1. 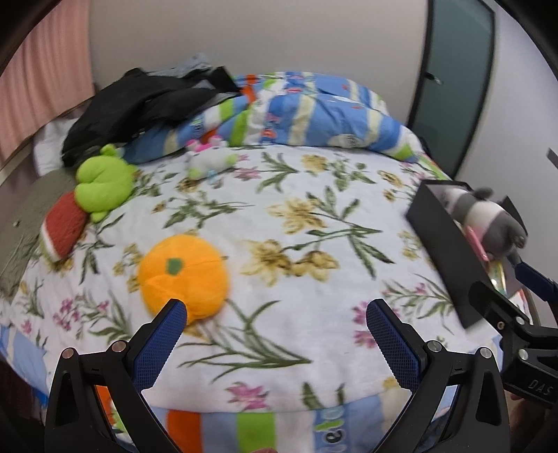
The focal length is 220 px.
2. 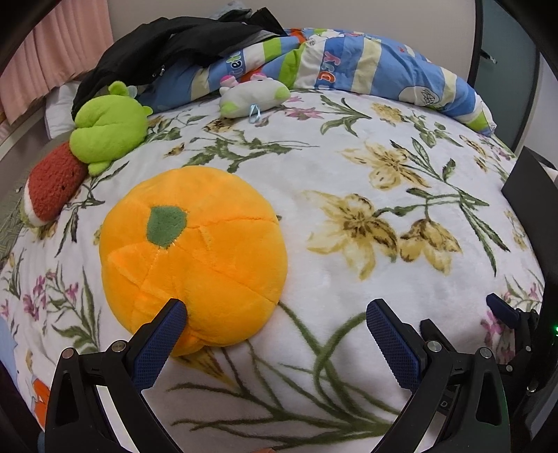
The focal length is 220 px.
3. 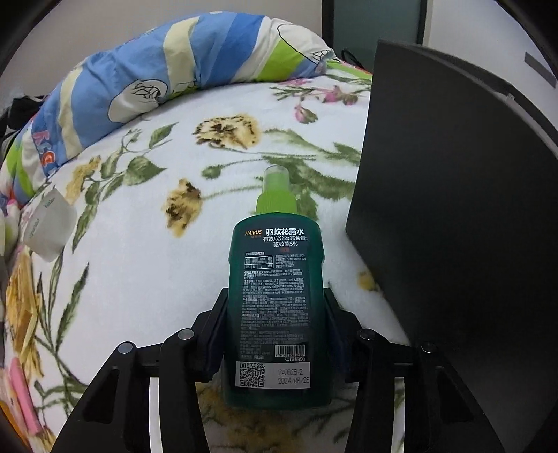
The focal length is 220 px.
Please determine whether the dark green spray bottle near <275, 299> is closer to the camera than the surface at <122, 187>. Yes
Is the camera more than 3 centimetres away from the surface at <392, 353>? Yes
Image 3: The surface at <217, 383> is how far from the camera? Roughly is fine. That's 9 centimetres.
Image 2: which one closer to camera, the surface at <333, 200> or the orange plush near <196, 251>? The orange plush near <196, 251>.
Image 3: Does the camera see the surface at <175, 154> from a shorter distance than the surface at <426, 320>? No
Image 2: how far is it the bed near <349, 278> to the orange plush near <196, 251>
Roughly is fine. Straight line: 12 centimetres.
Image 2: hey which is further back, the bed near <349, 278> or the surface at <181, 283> The bed near <349, 278>, it's more distant.
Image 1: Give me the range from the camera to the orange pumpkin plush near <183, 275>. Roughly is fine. It's about 28 centimetres away.
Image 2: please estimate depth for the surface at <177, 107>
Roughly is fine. 49 centimetres.
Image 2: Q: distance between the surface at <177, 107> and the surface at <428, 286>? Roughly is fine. Looks like 68 centimetres.
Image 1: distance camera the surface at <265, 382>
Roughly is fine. About 24 centimetres from the camera.
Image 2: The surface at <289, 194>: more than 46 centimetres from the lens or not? No
